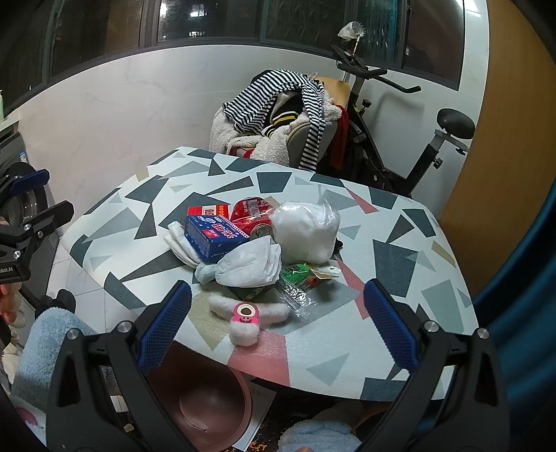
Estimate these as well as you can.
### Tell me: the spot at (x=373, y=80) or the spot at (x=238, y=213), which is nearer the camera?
The spot at (x=238, y=213)

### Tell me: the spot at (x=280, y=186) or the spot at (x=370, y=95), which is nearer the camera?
The spot at (x=280, y=186)

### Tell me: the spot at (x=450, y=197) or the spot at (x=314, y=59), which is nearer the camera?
The spot at (x=450, y=197)

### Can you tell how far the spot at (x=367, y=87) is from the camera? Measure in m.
1.203 meters

